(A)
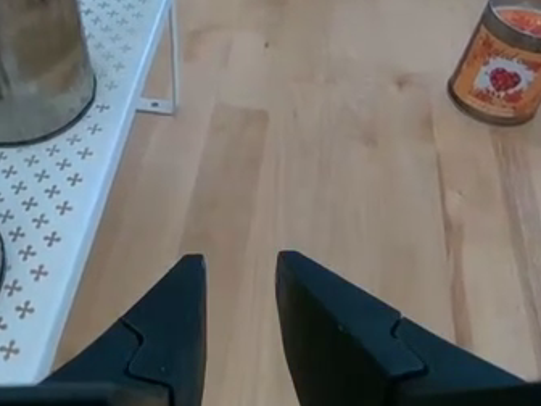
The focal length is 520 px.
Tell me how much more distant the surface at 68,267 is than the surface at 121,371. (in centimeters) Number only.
14.1
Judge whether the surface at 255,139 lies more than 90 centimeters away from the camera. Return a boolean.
False
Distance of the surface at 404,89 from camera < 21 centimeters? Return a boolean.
False
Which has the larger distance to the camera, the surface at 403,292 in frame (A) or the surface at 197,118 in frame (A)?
surface at 197,118 in frame (A)
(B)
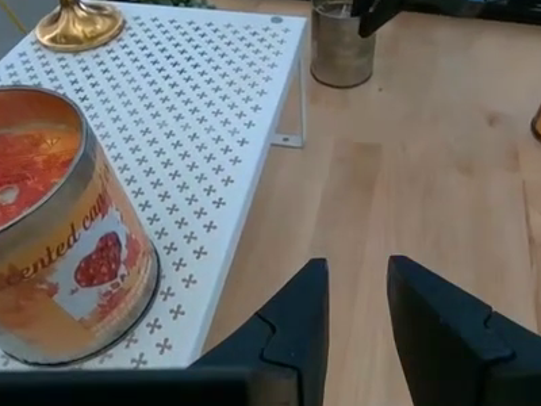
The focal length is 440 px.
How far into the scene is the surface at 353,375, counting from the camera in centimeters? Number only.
31.3
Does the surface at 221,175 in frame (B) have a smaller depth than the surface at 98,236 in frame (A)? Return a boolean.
True
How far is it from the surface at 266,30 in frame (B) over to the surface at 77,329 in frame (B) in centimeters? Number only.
26.6
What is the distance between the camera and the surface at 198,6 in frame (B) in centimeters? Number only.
50.3
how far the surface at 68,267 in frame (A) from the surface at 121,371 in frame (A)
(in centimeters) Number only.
15.5
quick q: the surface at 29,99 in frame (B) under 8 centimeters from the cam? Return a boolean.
False
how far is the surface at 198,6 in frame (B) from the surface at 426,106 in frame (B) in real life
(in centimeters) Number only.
28.5
